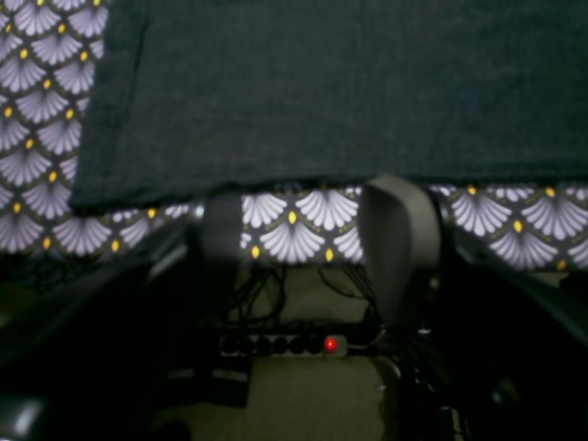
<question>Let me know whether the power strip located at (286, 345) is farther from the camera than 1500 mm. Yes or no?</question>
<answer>no</answer>
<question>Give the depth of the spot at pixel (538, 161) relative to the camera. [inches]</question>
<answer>6.2 in</answer>
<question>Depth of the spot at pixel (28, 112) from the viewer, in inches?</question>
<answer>8.2 in</answer>
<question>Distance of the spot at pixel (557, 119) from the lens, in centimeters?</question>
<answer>16.2 cm</answer>
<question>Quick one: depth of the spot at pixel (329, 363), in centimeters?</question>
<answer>82.9 cm</answer>
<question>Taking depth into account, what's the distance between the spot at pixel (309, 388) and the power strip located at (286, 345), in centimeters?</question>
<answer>15.8 cm</answer>
